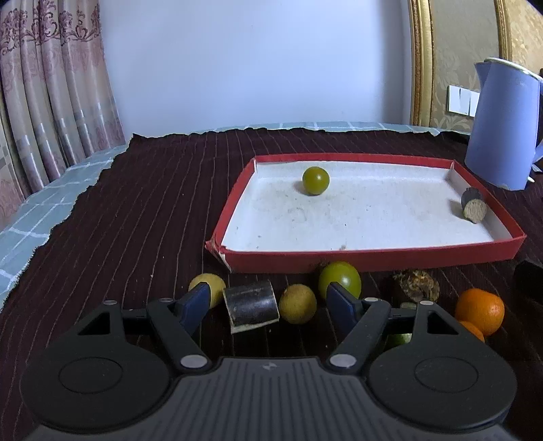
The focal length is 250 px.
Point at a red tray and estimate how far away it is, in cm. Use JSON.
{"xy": [373, 260], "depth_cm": 18.4}
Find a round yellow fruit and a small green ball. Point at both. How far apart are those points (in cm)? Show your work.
Round yellow fruit: at (299, 304), depth ≈ 16.4 cm
Small green ball: at (316, 180), depth ≈ 29.5 cm
Offset across the image ≈ 11.1 cm
Depth offset = 29.5 - 16.4 = 13.1 cm
Distance = √(offset across the image² + depth offset²) = √(11.1² + 13.1²) = 17.2 cm
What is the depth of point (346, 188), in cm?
31.7
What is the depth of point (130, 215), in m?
0.314
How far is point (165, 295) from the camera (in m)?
0.200
